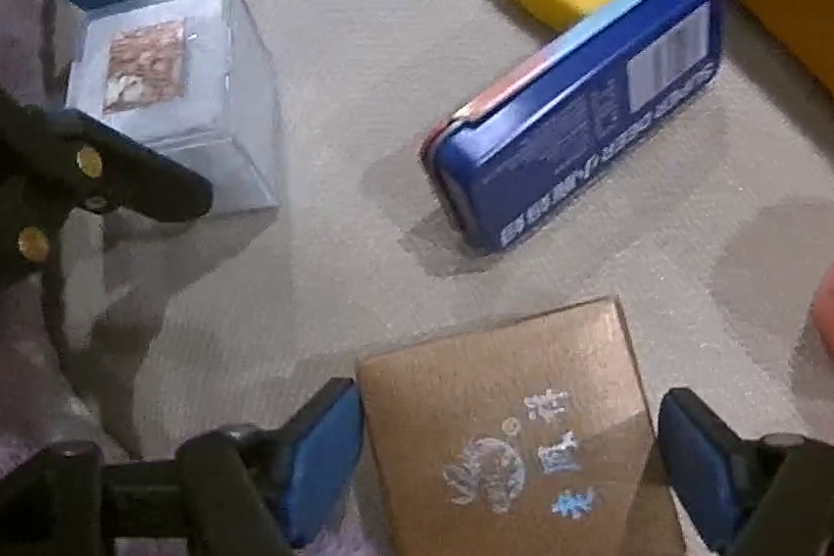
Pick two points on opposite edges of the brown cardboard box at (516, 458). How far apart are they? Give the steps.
Real span ≈ 4.9 cm
Opposite edges: (379, 492), (652, 426)
Span in pixels = √((652 − 379)² + (492 − 426)²) = 281 px
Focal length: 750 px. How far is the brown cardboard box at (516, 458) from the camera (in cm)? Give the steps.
Depth = focal length × real span / span in pixels = 750 × 4.9 / 281 = 13.1 cm
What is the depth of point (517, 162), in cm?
15.4
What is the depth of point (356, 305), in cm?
17.7
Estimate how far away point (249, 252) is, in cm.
18.2
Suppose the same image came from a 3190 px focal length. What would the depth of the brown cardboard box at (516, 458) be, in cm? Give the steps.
Depth = focal length × real span / span in pixels = 3190 × 4.9 / 281 = 55.6 cm
